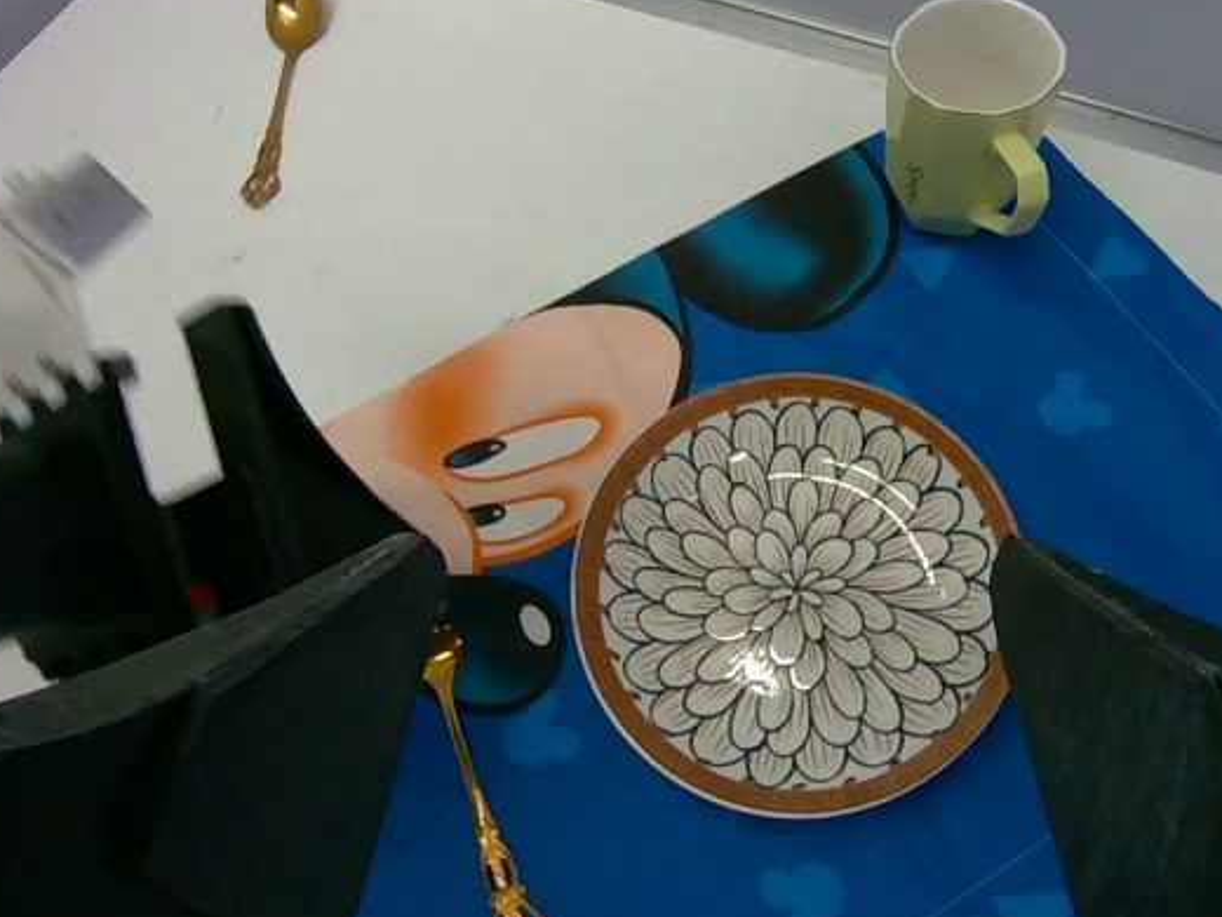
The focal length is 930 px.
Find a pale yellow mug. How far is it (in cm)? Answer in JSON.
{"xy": [976, 85], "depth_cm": 47.1}
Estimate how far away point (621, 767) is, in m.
0.42
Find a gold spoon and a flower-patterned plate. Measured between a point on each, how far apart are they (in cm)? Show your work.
Gold spoon: pixel (278, 38), depth: about 65.3 cm
Flower-patterned plate: pixel (790, 591), depth: about 44.1 cm
Difference across the image: about 49.4 cm
Depth difference = 65.3 - 44.1 = 21.2 cm
Straight-line distance = sqrt(difference across the image^2 + depth difference^2) = sqrt(49.4^2 + 21.2^2) = 53.8 cm
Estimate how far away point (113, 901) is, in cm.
7.2
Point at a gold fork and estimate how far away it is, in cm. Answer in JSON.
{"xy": [489, 847], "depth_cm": 40.9}
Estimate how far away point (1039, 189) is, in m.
0.43
